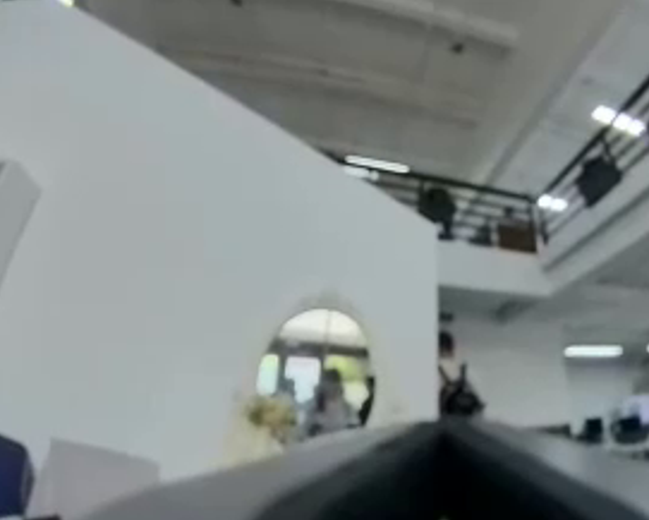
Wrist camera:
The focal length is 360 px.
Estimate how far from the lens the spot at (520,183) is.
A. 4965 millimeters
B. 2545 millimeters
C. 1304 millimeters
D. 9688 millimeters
A. 4965 millimeters

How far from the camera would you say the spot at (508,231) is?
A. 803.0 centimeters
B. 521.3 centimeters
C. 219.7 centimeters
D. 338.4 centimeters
D. 338.4 centimeters

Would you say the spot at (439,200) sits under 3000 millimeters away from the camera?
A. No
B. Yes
A. No

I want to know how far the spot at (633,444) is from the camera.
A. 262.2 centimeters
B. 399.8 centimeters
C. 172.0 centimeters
B. 399.8 centimeters

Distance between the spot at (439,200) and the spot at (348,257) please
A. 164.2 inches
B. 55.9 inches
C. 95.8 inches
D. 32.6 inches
C. 95.8 inches

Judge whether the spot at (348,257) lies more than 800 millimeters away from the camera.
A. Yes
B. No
A. Yes

